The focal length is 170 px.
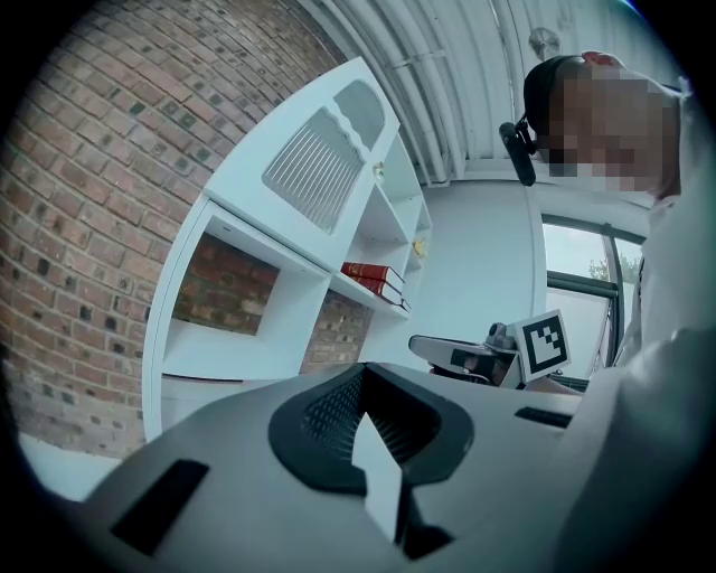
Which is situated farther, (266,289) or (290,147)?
(266,289)

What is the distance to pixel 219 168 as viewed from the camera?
0.550 feet

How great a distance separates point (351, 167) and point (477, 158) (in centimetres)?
171.2

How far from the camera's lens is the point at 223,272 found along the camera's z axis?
435 mm

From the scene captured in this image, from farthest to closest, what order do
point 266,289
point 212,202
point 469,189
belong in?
point 469,189, point 266,289, point 212,202

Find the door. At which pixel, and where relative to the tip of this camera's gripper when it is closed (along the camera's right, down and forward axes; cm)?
(326, 158), offset (-7.8, -32.1, 20.2)

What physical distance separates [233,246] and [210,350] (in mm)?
319

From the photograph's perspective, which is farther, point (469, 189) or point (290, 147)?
point (469, 189)

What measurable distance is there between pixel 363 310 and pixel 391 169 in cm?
81.4

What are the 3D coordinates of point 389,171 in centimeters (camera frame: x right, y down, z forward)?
(15.3, -54.9, 74.1)

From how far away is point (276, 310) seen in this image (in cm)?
45.4

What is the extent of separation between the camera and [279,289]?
1.584ft

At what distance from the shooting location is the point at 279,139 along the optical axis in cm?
22.0

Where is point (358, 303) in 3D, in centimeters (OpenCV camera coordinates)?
(-0.2, 12.6, 102.4)

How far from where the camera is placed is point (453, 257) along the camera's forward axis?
1.188 meters

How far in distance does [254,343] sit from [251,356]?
0.338 ft

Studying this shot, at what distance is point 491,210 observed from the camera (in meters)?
1.138

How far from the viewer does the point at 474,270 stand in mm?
1078
